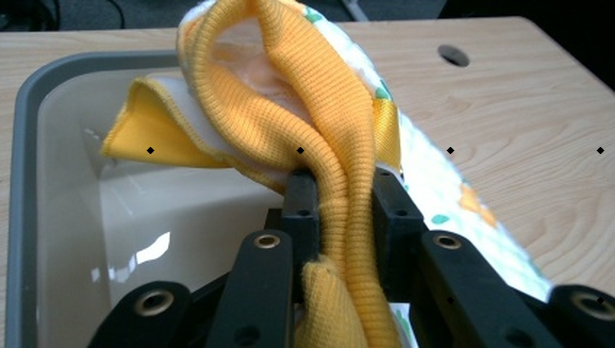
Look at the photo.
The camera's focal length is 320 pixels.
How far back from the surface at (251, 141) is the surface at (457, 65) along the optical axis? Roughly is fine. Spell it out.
thirty-four centimetres
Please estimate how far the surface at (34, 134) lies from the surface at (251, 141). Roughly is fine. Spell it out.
thirteen centimetres
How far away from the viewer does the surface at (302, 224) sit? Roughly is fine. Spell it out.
eight centimetres
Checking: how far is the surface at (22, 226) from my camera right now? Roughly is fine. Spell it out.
thirteen centimetres
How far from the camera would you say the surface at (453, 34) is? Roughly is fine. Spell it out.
forty-eight centimetres
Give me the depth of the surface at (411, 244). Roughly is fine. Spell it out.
eight centimetres
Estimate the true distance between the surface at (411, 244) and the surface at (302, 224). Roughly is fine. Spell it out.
three centimetres
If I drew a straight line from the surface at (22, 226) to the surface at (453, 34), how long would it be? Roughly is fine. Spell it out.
fifty-five centimetres
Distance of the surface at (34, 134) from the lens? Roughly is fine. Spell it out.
sixteen centimetres
